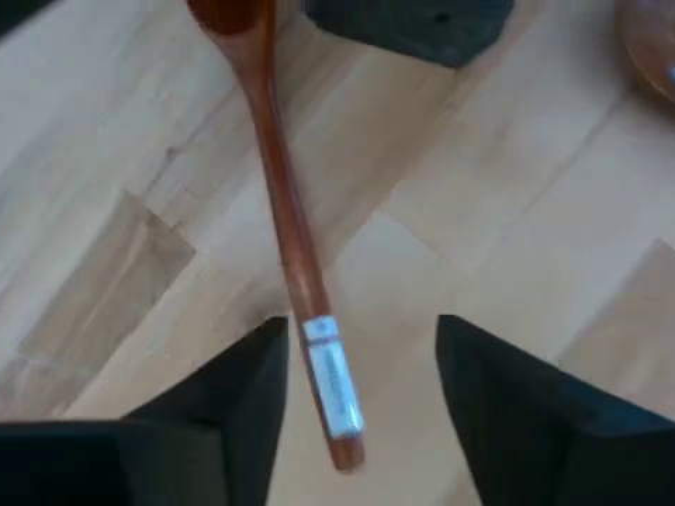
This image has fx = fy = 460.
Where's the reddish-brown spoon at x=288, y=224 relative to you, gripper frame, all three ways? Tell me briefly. The fingertips need to go 24 mm to the left, 8 mm up and 69 mm forward.
